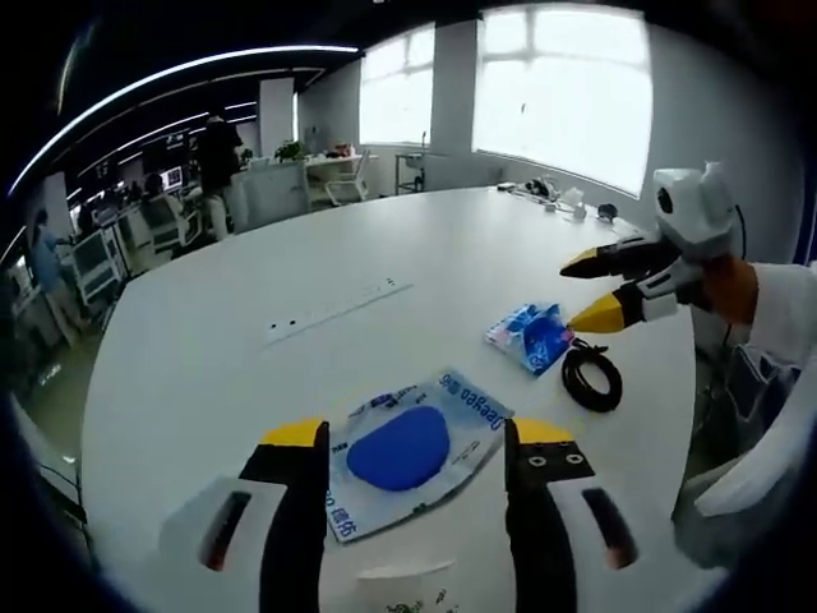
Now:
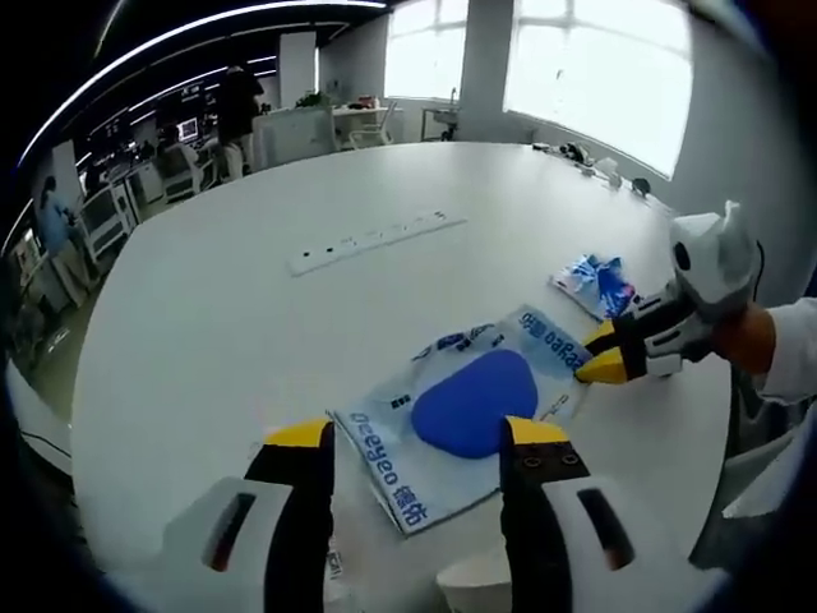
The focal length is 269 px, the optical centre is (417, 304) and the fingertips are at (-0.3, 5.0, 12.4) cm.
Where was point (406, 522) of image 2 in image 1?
[341, 534]
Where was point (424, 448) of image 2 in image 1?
[356, 481]
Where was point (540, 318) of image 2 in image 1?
[457, 378]
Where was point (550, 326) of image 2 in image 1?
[465, 384]
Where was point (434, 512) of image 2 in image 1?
[362, 528]
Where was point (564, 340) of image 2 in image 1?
[478, 395]
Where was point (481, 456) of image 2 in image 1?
[402, 489]
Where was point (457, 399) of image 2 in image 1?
[382, 445]
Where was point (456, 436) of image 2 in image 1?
[382, 473]
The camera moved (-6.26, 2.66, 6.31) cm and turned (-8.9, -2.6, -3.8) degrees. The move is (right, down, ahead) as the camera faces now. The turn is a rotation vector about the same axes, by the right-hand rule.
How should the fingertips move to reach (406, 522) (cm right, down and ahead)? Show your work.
Match in image 1: (341, 534)
Lens distortion: too large to triangulate
Depth by eye ≈ 13.1 cm
Right of the camera ≈ -0.7 cm
Down from the camera ≈ 14.1 cm
From the fingertips = (right, down, depth) - fingertips = (-0.7, 14.1, 13.1) - (-0.3, 5.0, 12.4) = (-0.4, 9.1, 0.7) cm
If I closed now, would that point be between the fingertips? no
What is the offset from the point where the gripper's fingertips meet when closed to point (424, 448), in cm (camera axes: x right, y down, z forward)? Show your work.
Match in image 1: (356, 481)
Lens distortion: too large to triangulate
Depth by eye ≈ 17.2 cm
Right of the camera ≈ 0.5 cm
Down from the camera ≈ 10.3 cm
From the fingertips = (right, down, depth) - fingertips = (0.5, 10.3, 17.2) - (-0.3, 5.0, 12.4) = (0.8, 5.3, 4.8) cm
If I closed now, would that point be between the fingertips? no
